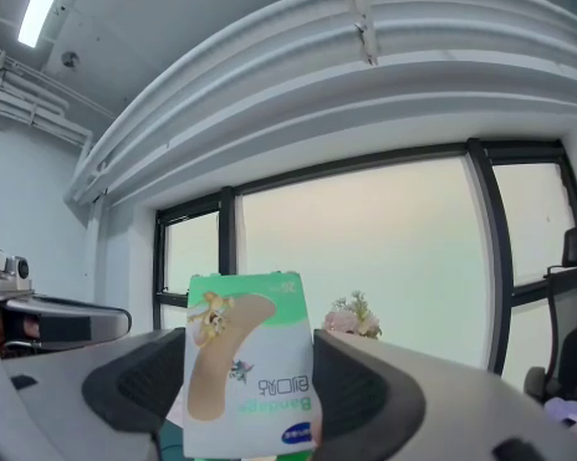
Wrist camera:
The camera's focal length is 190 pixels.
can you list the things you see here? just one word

bandages, flowers, windows, pipes, light

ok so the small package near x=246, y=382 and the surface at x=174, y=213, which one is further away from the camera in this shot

surface at x=174, y=213

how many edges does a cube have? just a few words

it has twelve edges

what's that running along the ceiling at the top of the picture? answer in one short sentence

those are long painted pipes.

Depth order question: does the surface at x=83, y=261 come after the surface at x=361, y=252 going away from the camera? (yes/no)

Yes

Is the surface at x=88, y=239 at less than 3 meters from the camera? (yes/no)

Yes

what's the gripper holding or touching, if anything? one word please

box

